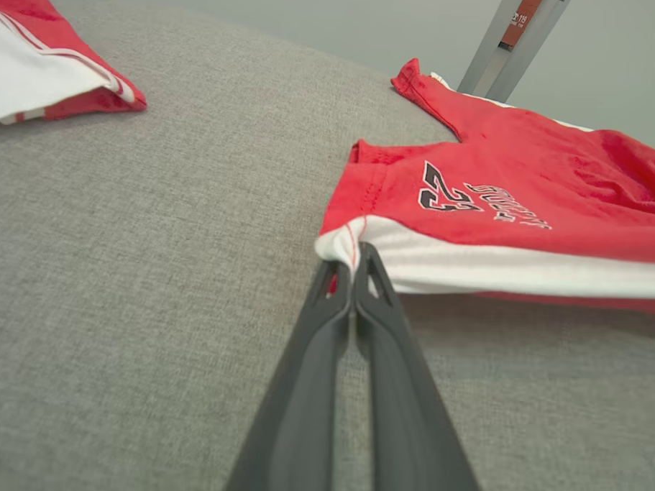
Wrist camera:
1. distance from camera to the metal post at (514, 37)? Answer in meters. Answer in JSON.
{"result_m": 0.576}
2. distance from camera to point (339, 8)? Answer in meters. Answer in JSON.
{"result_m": 0.567}
3. distance from camera to point (543, 458)? Answer in meters. Answer in JSON.
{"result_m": 0.132}
4. distance from camera to point (214, 477)? Answer in meters. Answer in JSON.
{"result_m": 0.109}
5. distance from camera to point (216, 345)? Answer in meters. Answer in JSON.
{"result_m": 0.131}
6. distance from camera to point (615, 343)? Answer in meters. Answer in JSON.
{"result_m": 0.172}
7. How far away does point (63, 282) sit from the point where this was shot? Answer in meters. Answer in JSON.
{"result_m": 0.132}
